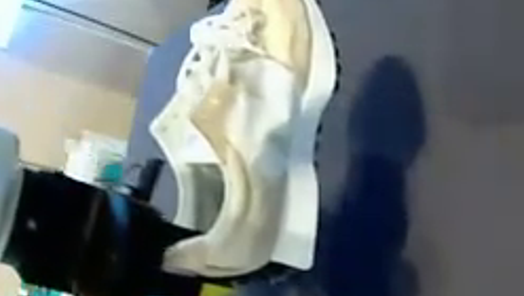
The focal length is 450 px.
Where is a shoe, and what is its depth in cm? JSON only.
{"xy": [233, 134], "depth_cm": 32.5}
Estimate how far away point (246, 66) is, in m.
0.34
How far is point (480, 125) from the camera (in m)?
0.45
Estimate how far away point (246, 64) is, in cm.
33.9
